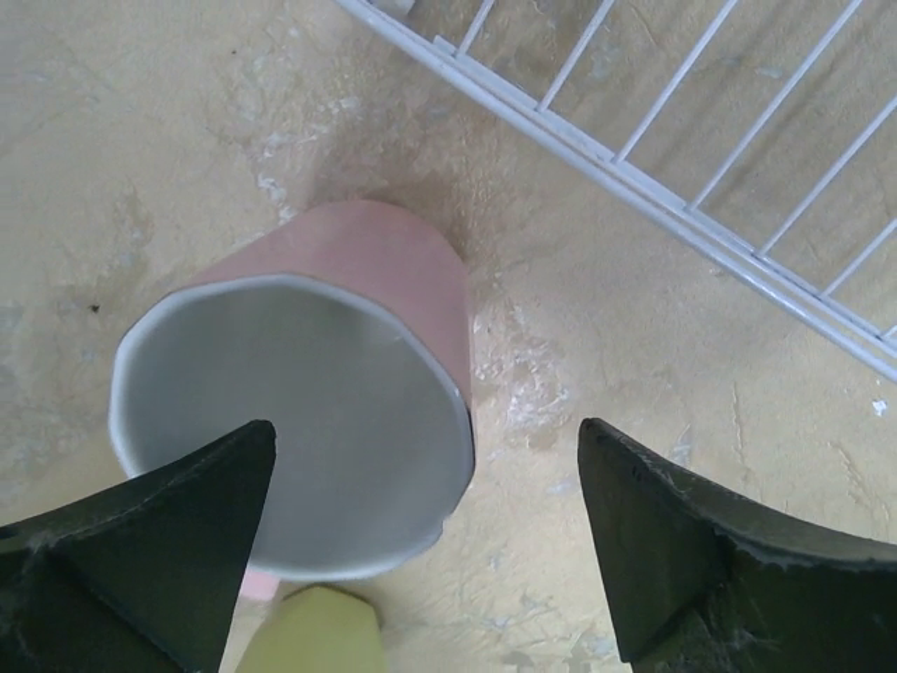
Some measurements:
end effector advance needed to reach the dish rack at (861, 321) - 2.7 inches
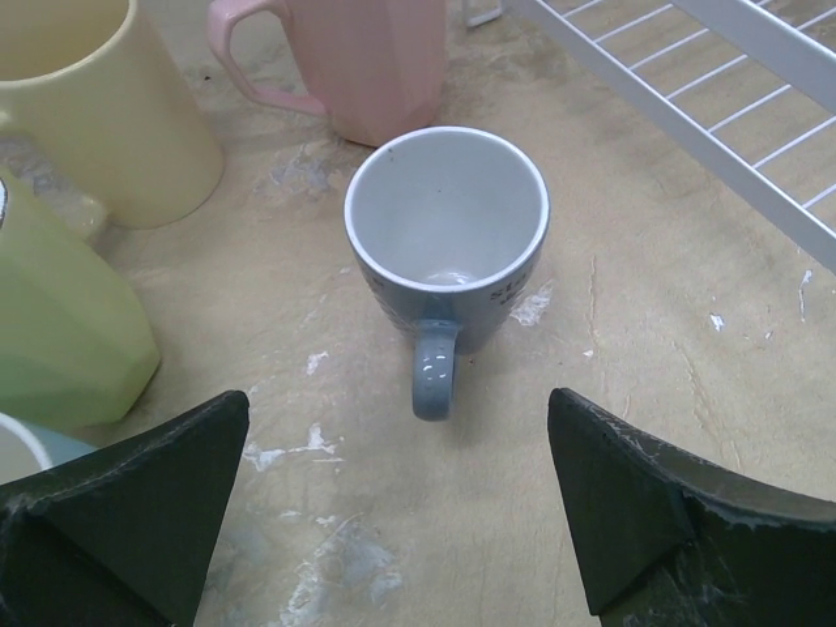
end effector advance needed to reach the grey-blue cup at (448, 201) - 3.7 inches
